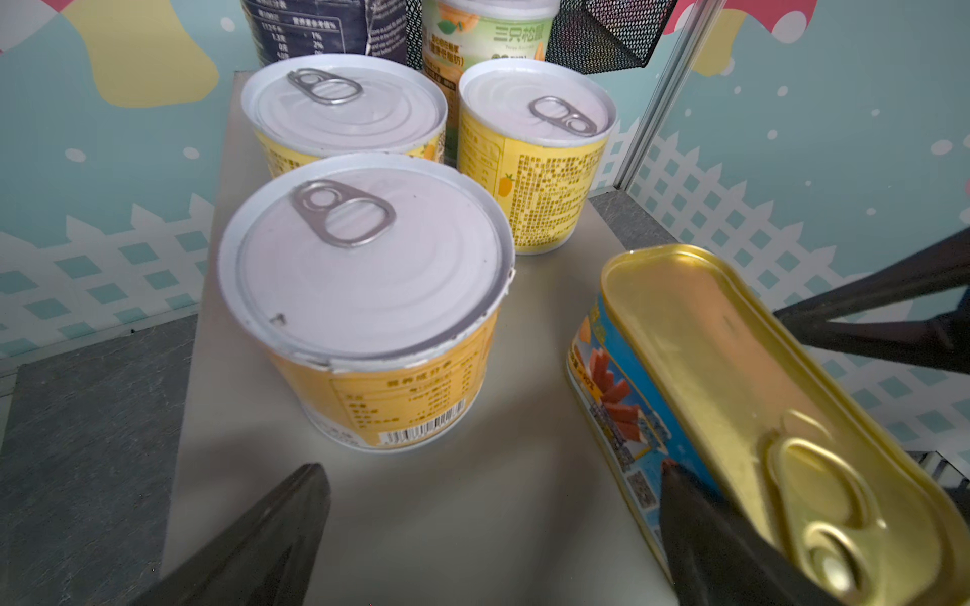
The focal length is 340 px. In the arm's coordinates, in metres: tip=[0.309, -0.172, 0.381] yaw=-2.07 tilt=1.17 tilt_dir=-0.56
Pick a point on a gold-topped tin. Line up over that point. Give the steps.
Gold-topped tin: pixel (739, 405)
Where the gripper would land: (479, 506)
Offset right in the picture ≈ 0.063 m
Offset up in the picture ≈ 0.014 m
Picture right, in the arm's axes = (cos(yaw), sin(yaw)) = (cos(-2.07), sin(-2.07)) = (-0.479, -0.878)
Picture up, in the arm's axes = (-sin(yaw), cos(yaw)) = (0.878, -0.479)
Move = offset right × picture right + offset up × picture up = 0.063 × (-0.479, -0.878) + 0.014 × (0.878, -0.479) = (-0.018, -0.062) m
Goal = tip + move = (0.309, -0.172) + (-0.018, -0.062) = (0.291, -0.234) m
Distance to move = √((-0.018)² + (-0.062)²) = 0.065 m
Lined up before moving (within 0.02 m)? 0.065 ≥ 0.02, so no
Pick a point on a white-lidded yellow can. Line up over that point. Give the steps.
White-lidded yellow can: pixel (537, 120)
Where the gripper would land: (479, 506)
Offset right in the picture ≈ 0.017 m
Offset up in the picture ≈ 0.129 m
Picture right, in the arm's axes = (cos(yaw), sin(yaw)) = (cos(-2.07), sin(-2.07)) = (-0.479, -0.878)
Picture up, in the arm's axes = (-sin(yaw), cos(yaw)) = (0.878, -0.479)
Move = offset right × picture right + offset up × picture up = 0.017 × (-0.479, -0.878) + 0.129 × (0.878, -0.479) = (0.105, -0.077) m
Goal = tip + move = (0.309, -0.172) + (0.105, -0.077) = (0.414, -0.249) m
Distance to move = √(0.105² + (-0.077)²) = 0.130 m
Lined up before moving (within 0.02 m)? 0.130 ≥ 0.02, so no
